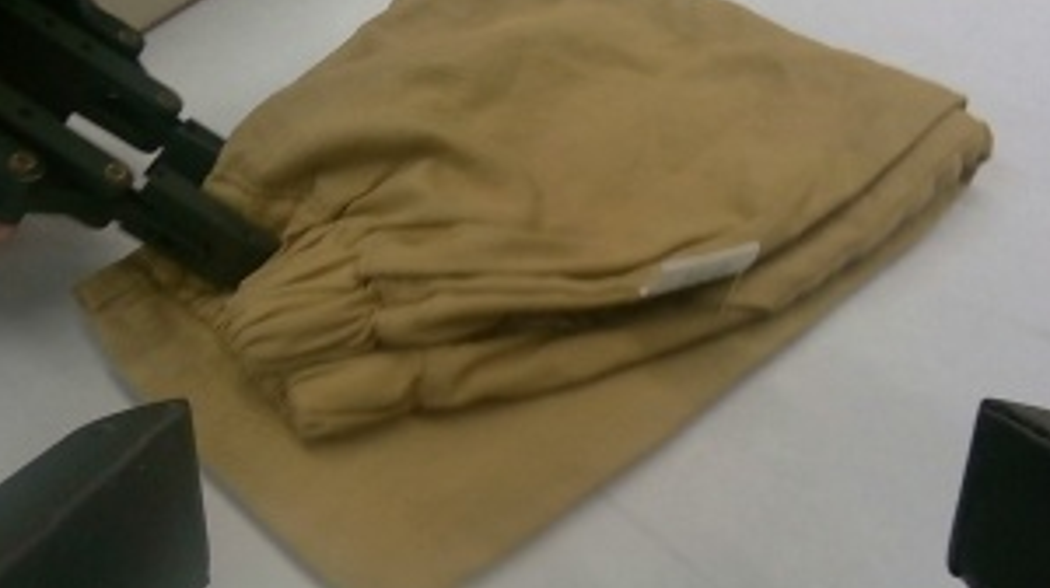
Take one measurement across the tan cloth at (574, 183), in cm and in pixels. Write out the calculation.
Real size: about 22.1 cm
Edge pixels: (221, 473), (768, 24)
Apparent size = sqrt((768 - 221)^2 + (473 - 24)^2) = 708 px
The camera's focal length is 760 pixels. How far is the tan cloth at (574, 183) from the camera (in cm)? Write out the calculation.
Depth = focal length * real size / apparent size = 760 * 22.1 / 708 = 23.7 cm
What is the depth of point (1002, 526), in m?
0.084
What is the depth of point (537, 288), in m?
0.189
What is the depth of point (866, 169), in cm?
20.6
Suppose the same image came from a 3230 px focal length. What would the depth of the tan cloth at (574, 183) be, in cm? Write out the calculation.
Depth = focal length * real size / apparent size = 3230 * 22.1 / 708 = 100.8 cm
